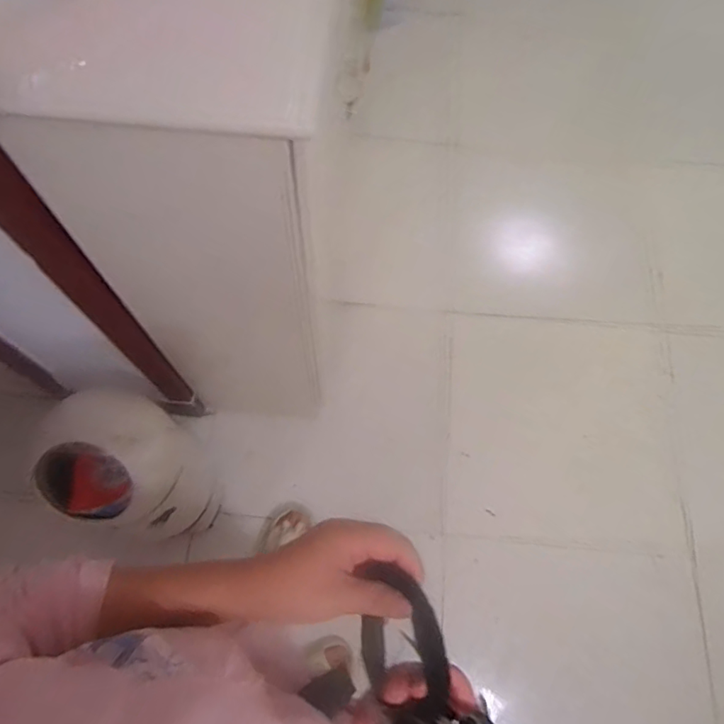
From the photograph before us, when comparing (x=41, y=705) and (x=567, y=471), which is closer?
(x=41, y=705)

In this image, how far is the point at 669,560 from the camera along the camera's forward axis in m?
1.399

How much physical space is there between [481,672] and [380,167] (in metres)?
1.355

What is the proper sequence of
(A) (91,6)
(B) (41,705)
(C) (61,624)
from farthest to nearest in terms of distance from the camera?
(A) (91,6) → (C) (61,624) → (B) (41,705)

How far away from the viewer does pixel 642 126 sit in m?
2.275

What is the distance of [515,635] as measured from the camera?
1344 mm

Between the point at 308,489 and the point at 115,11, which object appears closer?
the point at 115,11

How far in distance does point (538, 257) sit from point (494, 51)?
0.892 meters

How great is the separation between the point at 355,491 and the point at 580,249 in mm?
1184

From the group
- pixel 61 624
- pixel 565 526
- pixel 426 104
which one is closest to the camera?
pixel 61 624

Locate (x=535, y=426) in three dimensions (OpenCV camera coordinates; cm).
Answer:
(45.3, 16.8, 145.0)

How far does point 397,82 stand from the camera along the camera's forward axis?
1831mm

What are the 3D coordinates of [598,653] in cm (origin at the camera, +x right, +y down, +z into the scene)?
(57.6, 70.8, 134.7)

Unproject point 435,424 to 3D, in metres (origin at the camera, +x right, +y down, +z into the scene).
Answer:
(0.194, 0.166, 1.468)

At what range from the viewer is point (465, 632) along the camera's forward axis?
1326 mm

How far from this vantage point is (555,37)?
2309 mm

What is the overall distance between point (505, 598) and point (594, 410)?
0.528 metres

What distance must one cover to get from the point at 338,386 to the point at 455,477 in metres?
0.391

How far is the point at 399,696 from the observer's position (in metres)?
0.361

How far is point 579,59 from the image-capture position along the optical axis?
2.314 metres

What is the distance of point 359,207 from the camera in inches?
60.09

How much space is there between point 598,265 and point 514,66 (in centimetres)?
89.6
